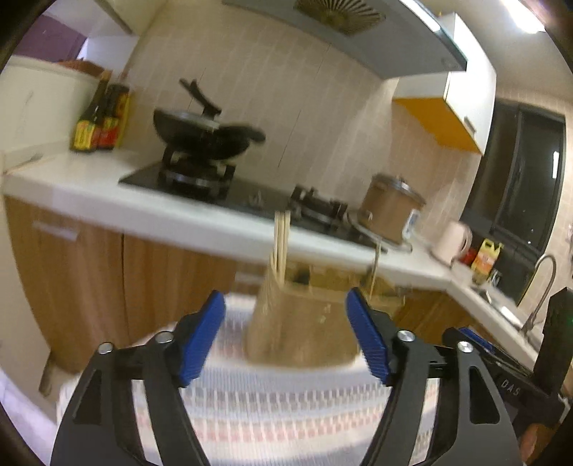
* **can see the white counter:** Yes.
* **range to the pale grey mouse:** Not visible.
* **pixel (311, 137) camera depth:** 90 cm.
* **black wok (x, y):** (208, 136)
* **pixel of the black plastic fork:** No black plastic fork in view.
